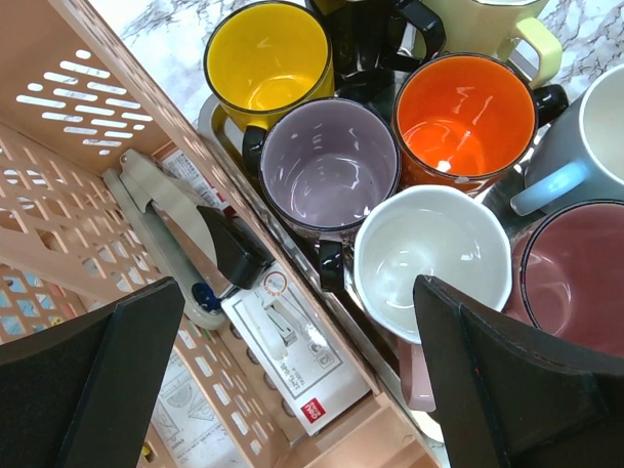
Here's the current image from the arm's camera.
What's the range from the camera to the spot at pixel (386, 421)?
(A) 14.7cm
(B) 57.1cm
(C) 29.0cm
Answer: C
Need to know how much deeper the spot at pixel (443, 99) is than the spot at pixel (621, 309).
(A) 4.5cm
(B) 6.5cm
(C) 3.1cm
Answer: B
If I'm looking through this camera, how far away is the spot at pixel (215, 260)?
(A) 44.3cm
(B) 27.7cm
Answer: B
